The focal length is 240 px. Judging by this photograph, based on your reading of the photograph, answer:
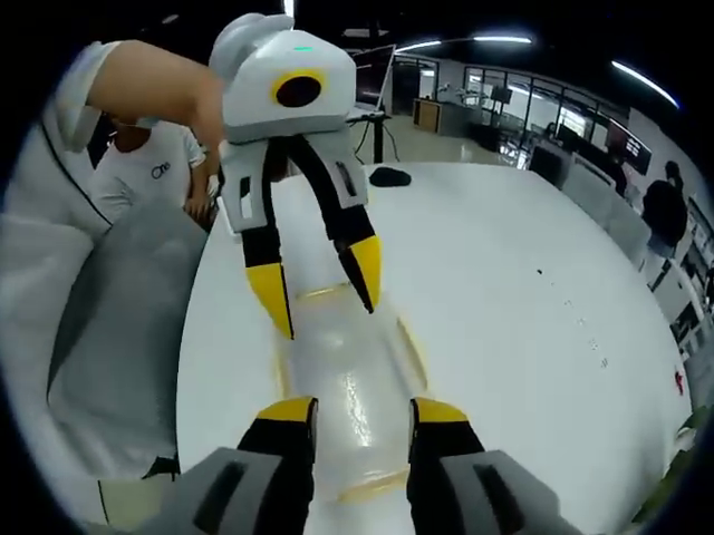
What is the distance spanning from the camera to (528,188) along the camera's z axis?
580mm

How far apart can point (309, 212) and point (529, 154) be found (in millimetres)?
4685

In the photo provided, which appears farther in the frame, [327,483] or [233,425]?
[233,425]

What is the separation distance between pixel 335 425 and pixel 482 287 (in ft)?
0.890

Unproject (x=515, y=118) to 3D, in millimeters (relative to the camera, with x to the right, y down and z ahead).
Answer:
(2992, -3165, 2849)

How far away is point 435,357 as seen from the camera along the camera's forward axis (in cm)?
24.9

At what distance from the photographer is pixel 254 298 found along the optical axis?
0.310 metres

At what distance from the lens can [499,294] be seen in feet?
0.997

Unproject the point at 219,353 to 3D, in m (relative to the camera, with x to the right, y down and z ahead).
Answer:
(-0.176, 0.088, 0.252)

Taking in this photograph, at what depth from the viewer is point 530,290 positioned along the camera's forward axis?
307 mm

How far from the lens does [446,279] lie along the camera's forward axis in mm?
325

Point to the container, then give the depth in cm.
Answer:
(346, 390), 22.8 cm

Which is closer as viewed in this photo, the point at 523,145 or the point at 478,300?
the point at 478,300

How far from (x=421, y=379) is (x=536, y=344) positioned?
176 mm

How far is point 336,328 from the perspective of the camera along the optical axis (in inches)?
10.93

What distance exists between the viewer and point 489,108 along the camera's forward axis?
10.279 ft

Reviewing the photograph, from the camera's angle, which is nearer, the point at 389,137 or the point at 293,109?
the point at 293,109

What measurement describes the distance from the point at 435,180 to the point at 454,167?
0.155m
